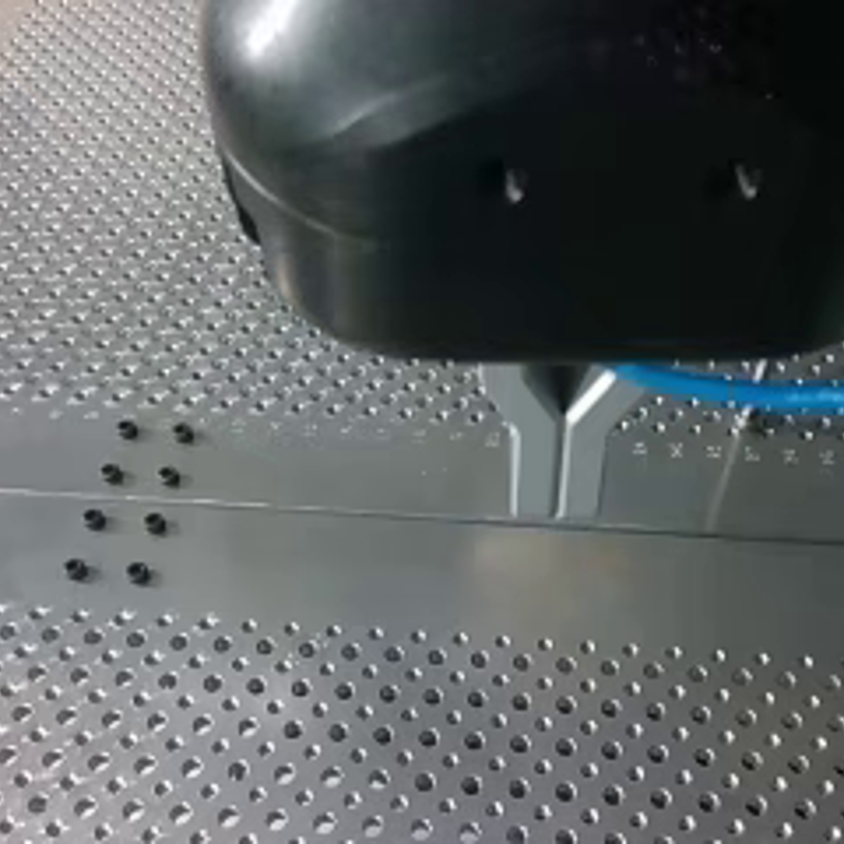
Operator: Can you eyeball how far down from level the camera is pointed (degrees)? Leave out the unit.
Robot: 49
